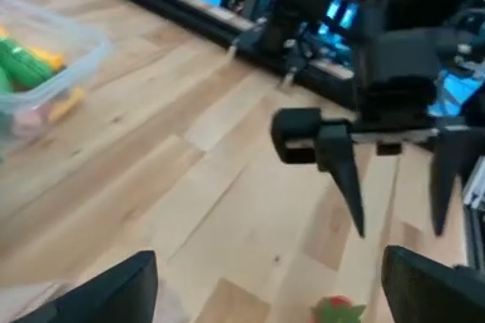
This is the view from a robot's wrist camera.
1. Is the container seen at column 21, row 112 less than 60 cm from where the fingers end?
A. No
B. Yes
B.
